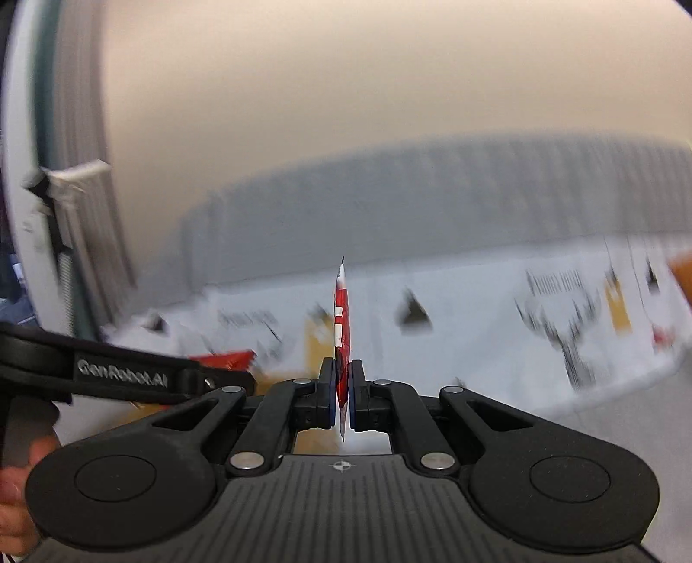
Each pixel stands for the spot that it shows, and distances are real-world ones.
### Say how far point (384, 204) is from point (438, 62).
~0.408 m

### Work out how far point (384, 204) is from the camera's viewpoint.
~0.607 m

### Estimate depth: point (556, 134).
~0.558 m

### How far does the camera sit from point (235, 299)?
~0.613 m

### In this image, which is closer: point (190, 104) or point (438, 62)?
point (438, 62)

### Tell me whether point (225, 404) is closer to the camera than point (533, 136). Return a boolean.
true

